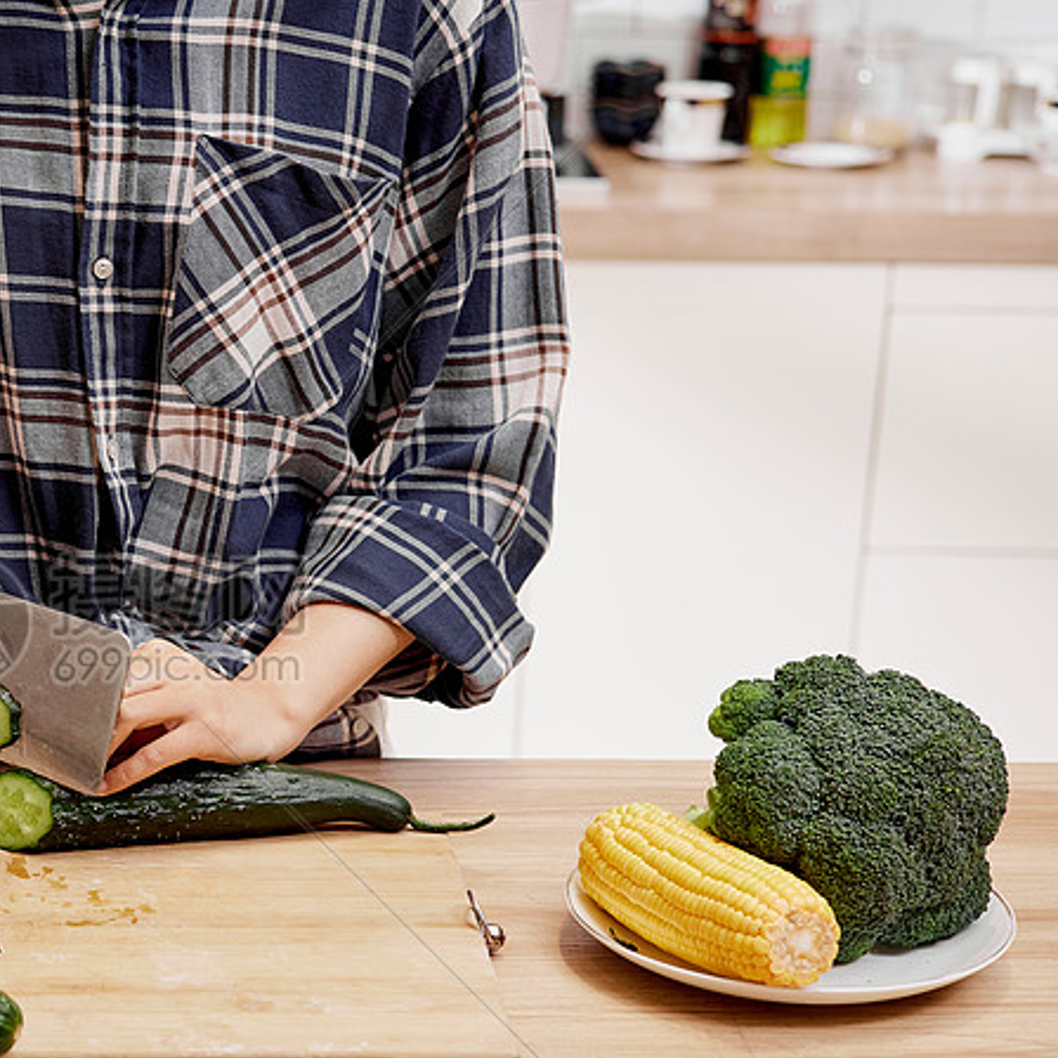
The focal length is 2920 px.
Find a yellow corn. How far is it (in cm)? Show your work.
Location: (707, 898)
Edge pixels: (582, 837), (832, 959)
Apparent span = sqrt((832 - 582)^2 + (959 - 837)^2) = 278 px
True span: about 12.6 cm
Distance from the camera = focal length * true span / apparent span = 2920 * 12.6 / 278 = 132.3 cm
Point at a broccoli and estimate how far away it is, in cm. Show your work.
Location: (863, 794)
Edge pixels: (730, 686), (988, 900)
Apparent span = sqrt((988 - 730)^2 + (900 - 686)^2) = 335 px
True span: about 15.3 cm
Distance from the camera = focal length * true span / apparent span = 2920 * 15.3 / 335 = 133.4 cm
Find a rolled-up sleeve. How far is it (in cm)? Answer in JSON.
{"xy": [456, 369], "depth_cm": 160.1}
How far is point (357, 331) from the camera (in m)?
1.63
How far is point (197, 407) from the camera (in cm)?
160.7
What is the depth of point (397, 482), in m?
1.60
